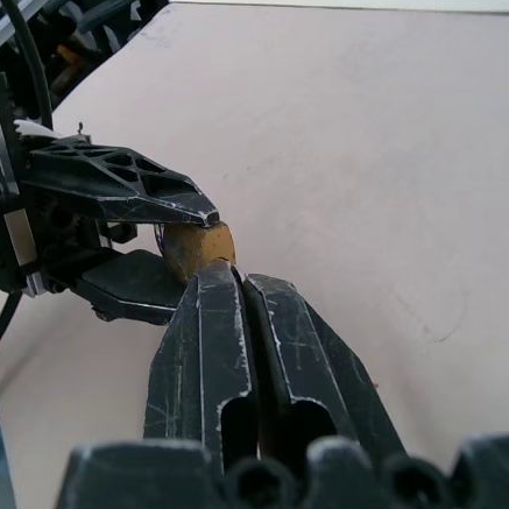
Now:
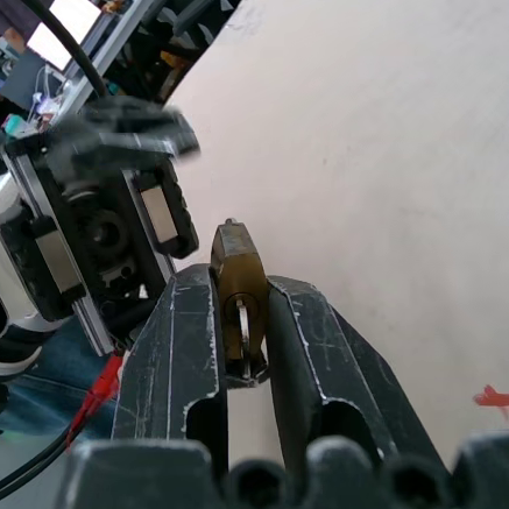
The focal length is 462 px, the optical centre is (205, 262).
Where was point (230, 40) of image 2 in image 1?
[141, 48]
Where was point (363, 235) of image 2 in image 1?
[256, 244]
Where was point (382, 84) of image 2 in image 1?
[282, 117]
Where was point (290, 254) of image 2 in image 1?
hidden
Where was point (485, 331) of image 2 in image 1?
[350, 329]
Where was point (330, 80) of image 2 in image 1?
[235, 105]
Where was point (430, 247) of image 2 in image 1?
[312, 259]
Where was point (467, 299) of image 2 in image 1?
[338, 303]
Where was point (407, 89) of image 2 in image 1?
[302, 125]
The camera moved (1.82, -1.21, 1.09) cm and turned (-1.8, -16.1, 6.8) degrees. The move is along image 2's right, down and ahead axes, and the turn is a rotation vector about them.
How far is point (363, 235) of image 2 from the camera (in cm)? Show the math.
Same point in image 1: (256, 244)
Lens distortion: small
Corrected for the turn = (256, 244) rotated by (1.8, 16.1, -6.8) degrees = (392, 213)
Shift in x = 392 - 363 = 29 px
Pixels from centre = 392 - 205 = 187 px
Depth = (focal length × move right - pixels from centre × move ahead) / shift = (462 × 1.82 - 187 × 1.09) / 29 = (840.84 - 203.83) / 29 = 637.01 / 29 = 22.0 cm
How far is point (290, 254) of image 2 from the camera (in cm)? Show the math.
Same point in image 1: hidden, so can't triangulate
Estimated depth ≈ 26.2 cm
